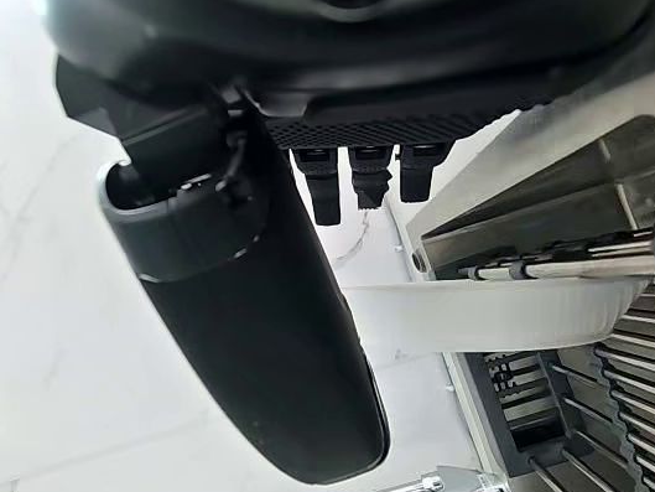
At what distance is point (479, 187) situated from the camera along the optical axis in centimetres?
18.6

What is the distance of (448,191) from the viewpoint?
242mm

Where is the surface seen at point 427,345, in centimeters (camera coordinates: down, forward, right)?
(4.5, 17.0, 4.5)

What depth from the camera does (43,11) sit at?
4.5 centimetres

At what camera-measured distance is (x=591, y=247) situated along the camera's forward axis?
153 mm

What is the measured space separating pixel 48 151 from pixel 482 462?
743mm

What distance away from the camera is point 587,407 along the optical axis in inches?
12.22

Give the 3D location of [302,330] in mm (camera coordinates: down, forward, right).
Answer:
(15, 67, -5)

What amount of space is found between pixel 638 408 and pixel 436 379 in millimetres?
292

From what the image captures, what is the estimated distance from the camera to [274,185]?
6.2cm

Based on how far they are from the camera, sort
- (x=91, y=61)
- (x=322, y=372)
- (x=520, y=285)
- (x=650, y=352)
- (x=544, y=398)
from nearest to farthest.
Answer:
(x=91, y=61), (x=322, y=372), (x=520, y=285), (x=650, y=352), (x=544, y=398)

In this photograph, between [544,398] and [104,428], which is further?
[104,428]

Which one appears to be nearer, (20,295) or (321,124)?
(321,124)

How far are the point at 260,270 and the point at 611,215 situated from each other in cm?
16.7

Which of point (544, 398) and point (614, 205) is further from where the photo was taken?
point (544, 398)

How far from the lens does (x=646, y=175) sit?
0.458 feet

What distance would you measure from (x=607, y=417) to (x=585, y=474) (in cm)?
6.6

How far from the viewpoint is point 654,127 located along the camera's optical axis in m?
0.091

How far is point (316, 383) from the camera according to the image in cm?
7.2

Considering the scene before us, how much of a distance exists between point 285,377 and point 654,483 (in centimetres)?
29.3

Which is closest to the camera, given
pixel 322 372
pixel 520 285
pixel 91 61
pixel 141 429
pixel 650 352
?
pixel 91 61

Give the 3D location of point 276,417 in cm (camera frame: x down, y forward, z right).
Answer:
(3.5, 7.5, -1.0)

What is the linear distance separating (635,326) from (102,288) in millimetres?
596
